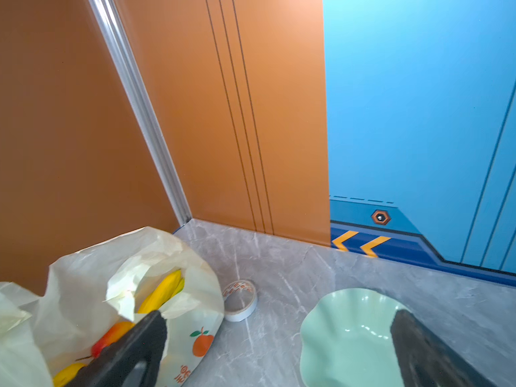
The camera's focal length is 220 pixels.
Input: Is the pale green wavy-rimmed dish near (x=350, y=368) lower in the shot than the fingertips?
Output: yes
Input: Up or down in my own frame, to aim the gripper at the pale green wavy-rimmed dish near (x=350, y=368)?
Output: down
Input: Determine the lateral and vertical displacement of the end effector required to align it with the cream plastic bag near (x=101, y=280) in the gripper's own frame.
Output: left by 296 mm / down by 201 mm
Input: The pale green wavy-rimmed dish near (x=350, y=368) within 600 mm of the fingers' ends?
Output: yes
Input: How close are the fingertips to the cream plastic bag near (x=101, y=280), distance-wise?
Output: roughly 417 mm
